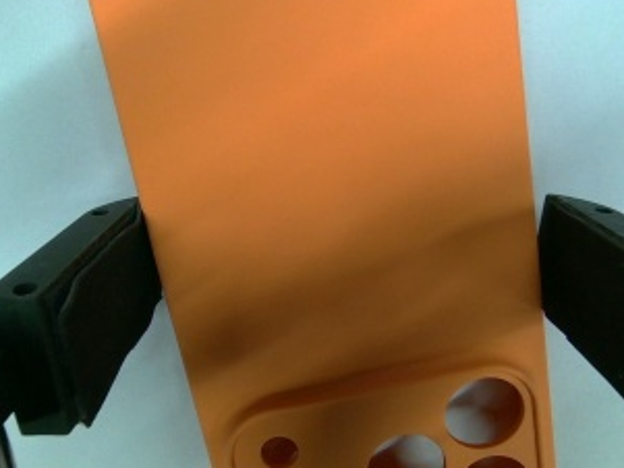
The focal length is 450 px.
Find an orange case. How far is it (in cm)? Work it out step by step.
Pixel: (318, 92)
Opposite edges: (152, 232), (532, 200)
Span in pixels = √((532 − 152)² + (232 − 200)²) = 381 px
True span ≈ 6.8 cm
Distance from the camera = focal length × true span / span in pixels = 450 × 6.8 / 381 = 8.0 cm
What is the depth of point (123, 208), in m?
0.08
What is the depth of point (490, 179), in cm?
7.9
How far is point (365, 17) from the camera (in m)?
0.07
